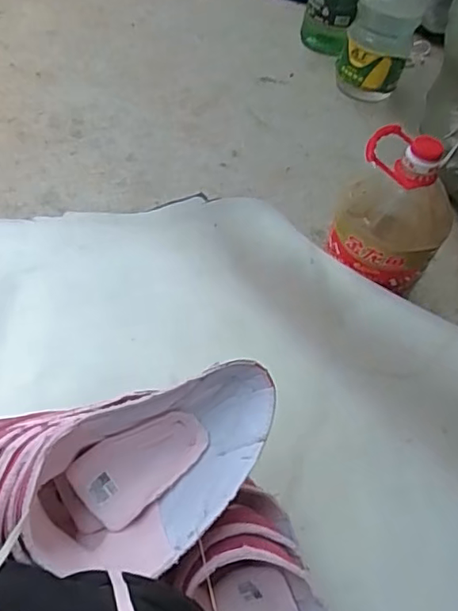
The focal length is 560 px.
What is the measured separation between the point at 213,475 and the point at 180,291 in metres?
0.453

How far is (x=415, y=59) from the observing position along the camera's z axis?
1556 millimetres

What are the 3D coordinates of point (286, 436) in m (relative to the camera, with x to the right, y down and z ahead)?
(0.082, 0.189, 0.829)

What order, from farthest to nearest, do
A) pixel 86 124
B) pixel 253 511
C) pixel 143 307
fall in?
pixel 86 124 → pixel 143 307 → pixel 253 511

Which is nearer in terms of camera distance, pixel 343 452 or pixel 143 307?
pixel 343 452

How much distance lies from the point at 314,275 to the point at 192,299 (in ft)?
0.696

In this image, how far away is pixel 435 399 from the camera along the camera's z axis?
2.668 ft

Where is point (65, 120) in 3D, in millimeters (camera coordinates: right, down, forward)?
(-377, -427, 1243)

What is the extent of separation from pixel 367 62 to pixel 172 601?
4.356ft

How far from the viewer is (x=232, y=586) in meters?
0.606

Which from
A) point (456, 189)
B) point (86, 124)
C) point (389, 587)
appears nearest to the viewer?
point (389, 587)

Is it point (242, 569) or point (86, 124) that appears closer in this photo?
point (242, 569)

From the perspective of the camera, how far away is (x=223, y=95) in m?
1.336

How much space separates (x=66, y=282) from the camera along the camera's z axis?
96.0cm

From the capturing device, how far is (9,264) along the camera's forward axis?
3.130 ft

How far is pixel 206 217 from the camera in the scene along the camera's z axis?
38.74 inches

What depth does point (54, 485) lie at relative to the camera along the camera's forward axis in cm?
57.2

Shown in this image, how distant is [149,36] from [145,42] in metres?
0.037

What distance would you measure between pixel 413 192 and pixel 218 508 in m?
0.500

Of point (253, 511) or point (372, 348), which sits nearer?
point (253, 511)

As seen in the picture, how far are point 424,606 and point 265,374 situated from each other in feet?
1.421

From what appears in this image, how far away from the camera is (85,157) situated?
1.171 metres

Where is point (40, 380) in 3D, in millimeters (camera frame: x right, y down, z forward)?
(-286, 114, 840)
